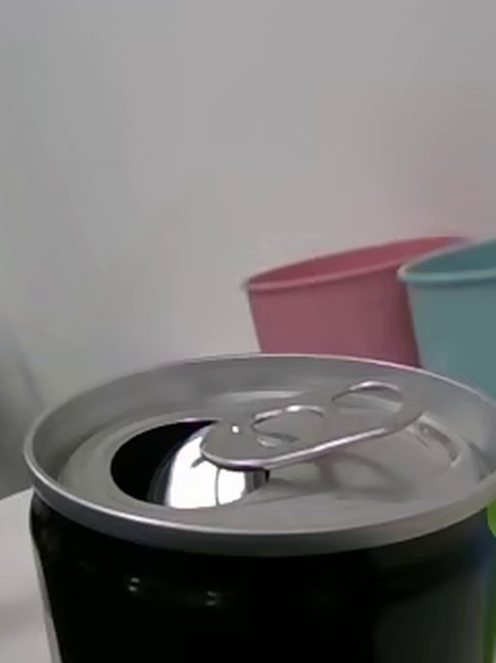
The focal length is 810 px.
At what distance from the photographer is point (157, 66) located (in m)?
0.92

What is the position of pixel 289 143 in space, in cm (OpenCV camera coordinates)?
(3.8, -16.8, 76.0)

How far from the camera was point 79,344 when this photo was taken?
137.9 centimetres

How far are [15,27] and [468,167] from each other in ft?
2.77

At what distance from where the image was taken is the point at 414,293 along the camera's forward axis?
1.389ft

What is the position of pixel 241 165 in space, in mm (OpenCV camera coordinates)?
(-6, -162, 834)

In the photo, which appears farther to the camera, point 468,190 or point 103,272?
point 103,272

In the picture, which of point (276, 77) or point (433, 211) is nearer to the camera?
point (433, 211)

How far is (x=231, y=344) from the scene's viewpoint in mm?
952

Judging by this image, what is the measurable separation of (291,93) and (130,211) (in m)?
0.39

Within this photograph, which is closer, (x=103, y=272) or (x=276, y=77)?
(x=276, y=77)

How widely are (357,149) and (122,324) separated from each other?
1.960 ft

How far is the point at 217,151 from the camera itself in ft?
2.83

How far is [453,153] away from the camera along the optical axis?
601 millimetres

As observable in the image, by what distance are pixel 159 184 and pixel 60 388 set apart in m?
0.66

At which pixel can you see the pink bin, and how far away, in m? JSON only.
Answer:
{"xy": [332, 299], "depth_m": 0.509}

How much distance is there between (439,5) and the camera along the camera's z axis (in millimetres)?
580

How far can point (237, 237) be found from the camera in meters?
0.87
